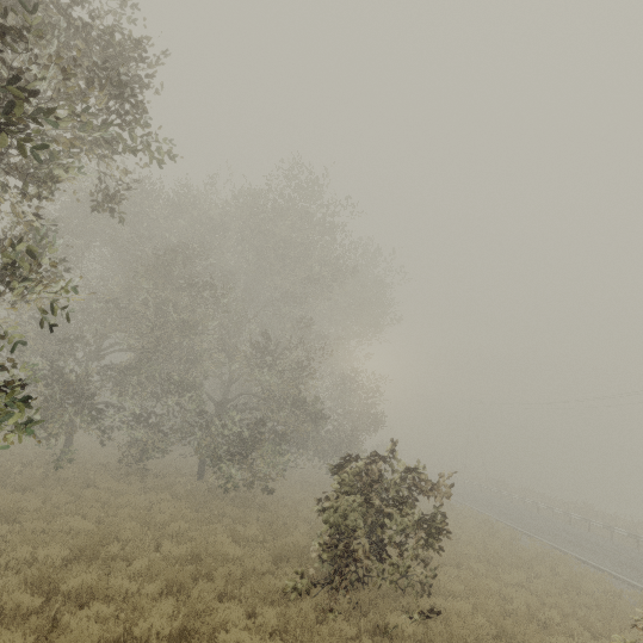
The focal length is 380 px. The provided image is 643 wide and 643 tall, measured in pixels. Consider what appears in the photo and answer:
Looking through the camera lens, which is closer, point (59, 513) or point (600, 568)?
point (59, 513)

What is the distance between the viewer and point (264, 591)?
8.47 metres

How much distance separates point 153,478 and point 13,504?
8.56m

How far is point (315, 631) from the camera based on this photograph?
6984mm

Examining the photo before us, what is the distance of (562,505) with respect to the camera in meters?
32.5

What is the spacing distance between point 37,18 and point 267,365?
15111 millimetres

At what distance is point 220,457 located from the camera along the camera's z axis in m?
16.1

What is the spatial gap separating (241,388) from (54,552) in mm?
16391

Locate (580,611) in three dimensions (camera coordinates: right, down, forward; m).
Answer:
(7.46, 8.31, 11.00)

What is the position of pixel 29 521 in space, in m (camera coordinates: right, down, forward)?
(-7.32, 5.00, 10.01)

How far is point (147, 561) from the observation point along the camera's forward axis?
9031 mm

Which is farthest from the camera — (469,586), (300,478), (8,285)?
(300,478)

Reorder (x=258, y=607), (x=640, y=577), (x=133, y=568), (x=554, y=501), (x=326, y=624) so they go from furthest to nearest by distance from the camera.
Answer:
(x=554, y=501) > (x=640, y=577) > (x=133, y=568) > (x=258, y=607) > (x=326, y=624)

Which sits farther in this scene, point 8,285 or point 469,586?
point 469,586

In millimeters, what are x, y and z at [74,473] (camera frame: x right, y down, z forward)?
(-9823, 6000, 15781)

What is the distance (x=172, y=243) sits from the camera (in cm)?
1820

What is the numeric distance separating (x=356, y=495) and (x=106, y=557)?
590 centimetres

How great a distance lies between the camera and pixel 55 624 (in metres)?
6.96

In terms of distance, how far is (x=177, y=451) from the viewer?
97.7 feet

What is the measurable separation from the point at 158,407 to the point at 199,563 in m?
24.9

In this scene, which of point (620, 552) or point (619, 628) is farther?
point (620, 552)

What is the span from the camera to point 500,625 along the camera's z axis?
8.82 m
